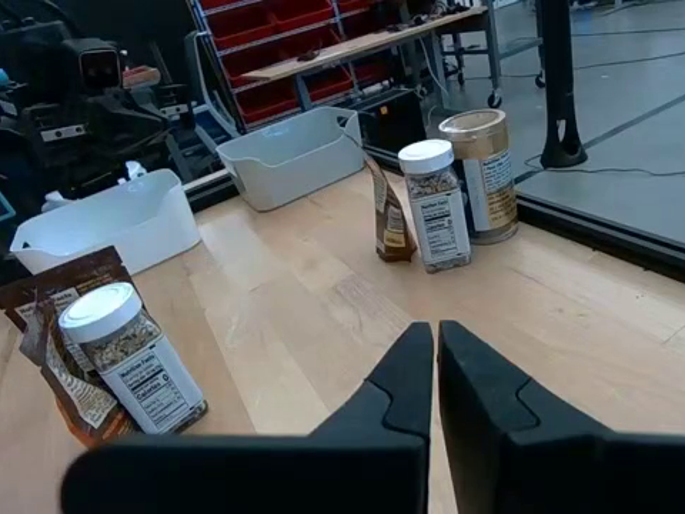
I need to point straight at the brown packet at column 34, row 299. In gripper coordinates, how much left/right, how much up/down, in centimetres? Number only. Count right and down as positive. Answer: -24.0, 7.2
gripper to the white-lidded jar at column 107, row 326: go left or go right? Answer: left
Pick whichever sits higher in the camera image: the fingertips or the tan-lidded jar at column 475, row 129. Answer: The tan-lidded jar at column 475, row 129.
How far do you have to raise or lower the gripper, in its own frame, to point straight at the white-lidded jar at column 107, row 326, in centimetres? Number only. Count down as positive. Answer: 7.5
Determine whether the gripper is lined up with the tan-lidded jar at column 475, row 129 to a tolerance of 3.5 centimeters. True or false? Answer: False.
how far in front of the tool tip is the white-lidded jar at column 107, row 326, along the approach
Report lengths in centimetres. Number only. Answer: 14.2
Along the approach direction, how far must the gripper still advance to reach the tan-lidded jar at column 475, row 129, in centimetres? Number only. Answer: 29.5
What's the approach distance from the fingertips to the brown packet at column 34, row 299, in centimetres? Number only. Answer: 17.3
